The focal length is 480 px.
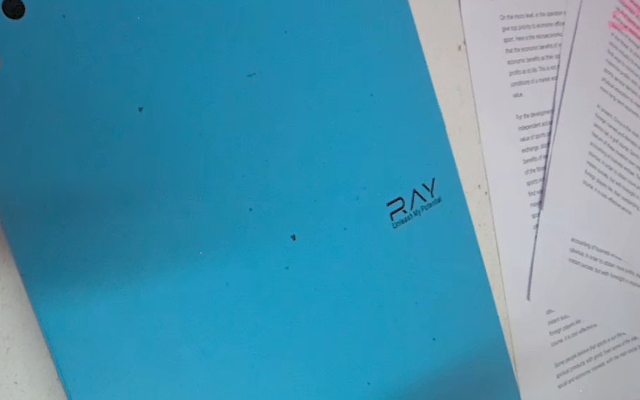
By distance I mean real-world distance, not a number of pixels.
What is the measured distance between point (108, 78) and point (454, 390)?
227 millimetres

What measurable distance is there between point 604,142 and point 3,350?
0.390m

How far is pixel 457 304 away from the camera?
0.926ft

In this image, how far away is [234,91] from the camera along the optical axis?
0.668ft

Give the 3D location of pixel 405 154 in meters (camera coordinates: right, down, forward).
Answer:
(0.039, -0.021, 0.267)

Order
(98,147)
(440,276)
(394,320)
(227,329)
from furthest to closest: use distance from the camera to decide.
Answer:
1. (440,276)
2. (394,320)
3. (227,329)
4. (98,147)

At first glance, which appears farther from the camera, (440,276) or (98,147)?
(440,276)

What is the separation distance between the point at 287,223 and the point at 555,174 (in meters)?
0.213

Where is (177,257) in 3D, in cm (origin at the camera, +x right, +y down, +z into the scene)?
(-5.6, 2.1, 18.0)

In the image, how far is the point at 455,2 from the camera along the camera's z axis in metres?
0.316

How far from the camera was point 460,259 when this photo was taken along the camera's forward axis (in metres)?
0.288

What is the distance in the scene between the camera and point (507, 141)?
1.094ft

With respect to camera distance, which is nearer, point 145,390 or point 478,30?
point 145,390

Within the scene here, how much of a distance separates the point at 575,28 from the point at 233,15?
0.859 ft

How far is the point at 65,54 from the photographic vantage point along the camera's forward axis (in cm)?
16.4

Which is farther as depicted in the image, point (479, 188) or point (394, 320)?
point (479, 188)

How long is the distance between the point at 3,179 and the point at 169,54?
0.080 meters

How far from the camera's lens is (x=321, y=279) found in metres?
0.222

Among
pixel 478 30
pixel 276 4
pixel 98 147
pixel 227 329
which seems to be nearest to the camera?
pixel 98 147

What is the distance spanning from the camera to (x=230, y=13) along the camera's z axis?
20.8cm

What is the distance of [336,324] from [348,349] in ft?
0.043

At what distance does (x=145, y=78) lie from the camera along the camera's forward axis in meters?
0.181

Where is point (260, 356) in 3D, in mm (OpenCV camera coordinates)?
(-26, 62, 200)
